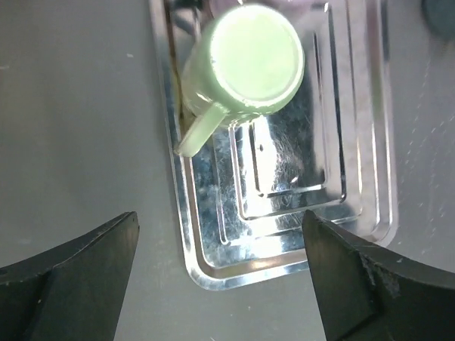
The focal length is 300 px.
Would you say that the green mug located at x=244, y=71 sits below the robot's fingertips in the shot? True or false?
false

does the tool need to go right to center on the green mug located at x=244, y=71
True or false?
true

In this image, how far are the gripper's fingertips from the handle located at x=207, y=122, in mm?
104 mm

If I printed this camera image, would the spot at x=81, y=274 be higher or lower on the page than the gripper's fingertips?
lower

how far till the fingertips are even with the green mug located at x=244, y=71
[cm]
11.2 cm

